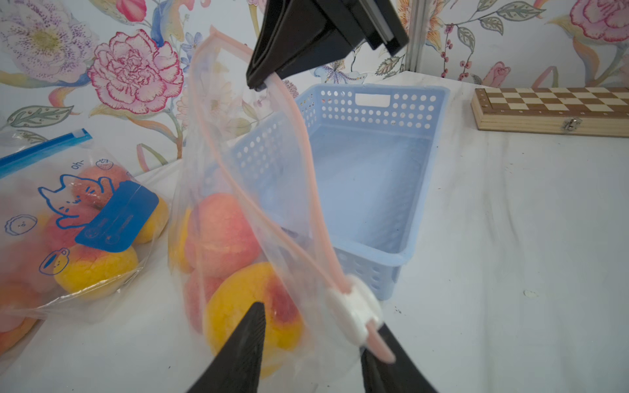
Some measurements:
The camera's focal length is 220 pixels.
**pointing at the white slider near x=354, y=313: required horizontal and vertical move
Use cm.**
Right: 1.3 centimeters, up: 2.4 centimeters

